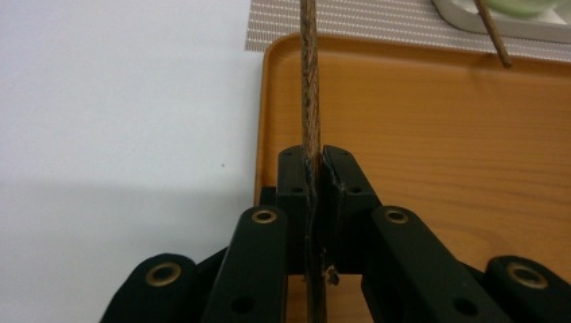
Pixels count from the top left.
deeper of the clamped chopstick near (310,86) and the spot at pixel (330,268)	The clamped chopstick near (310,86).
deeper of the spot at pixel (314,273) and the spot at pixel (175,89)	The spot at pixel (175,89).
deeper of the spot at pixel (482,199) and the spot at pixel (16,283)	The spot at pixel (482,199).
distance camera to the spot at pixel (457,104)	19.2 centimetres.
